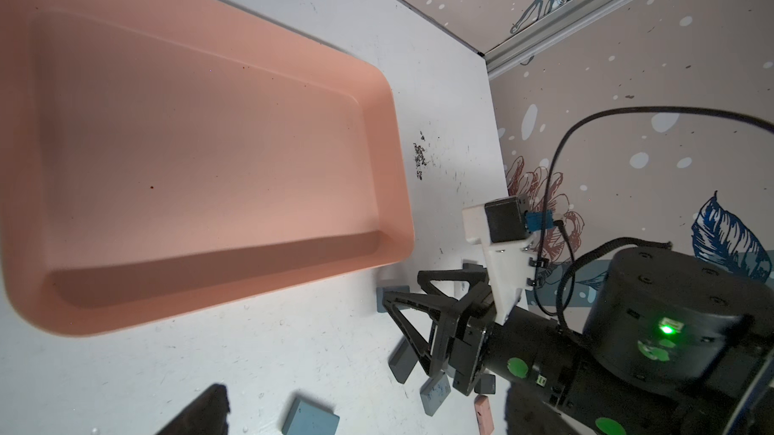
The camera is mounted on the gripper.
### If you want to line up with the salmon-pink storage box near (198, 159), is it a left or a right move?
left

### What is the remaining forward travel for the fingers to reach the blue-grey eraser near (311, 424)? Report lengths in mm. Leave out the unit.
78

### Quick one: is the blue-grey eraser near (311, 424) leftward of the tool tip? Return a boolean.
true

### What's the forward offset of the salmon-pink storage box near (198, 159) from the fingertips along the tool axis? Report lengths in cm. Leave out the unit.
14.4

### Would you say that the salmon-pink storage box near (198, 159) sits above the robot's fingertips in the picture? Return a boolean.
true

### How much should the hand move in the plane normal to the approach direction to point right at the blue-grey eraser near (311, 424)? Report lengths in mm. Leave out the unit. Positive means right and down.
-43, 143

